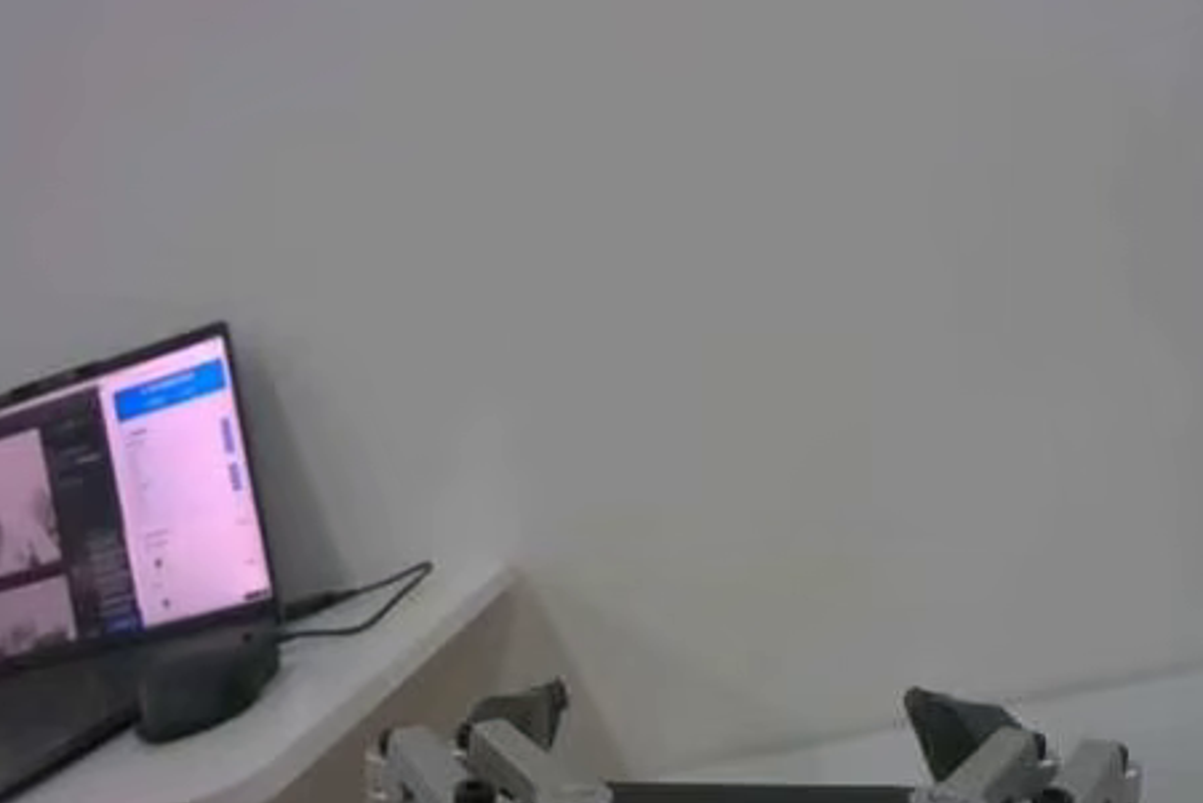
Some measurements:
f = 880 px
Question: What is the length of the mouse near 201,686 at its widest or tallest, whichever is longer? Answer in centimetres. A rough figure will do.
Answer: roughly 8 centimetres

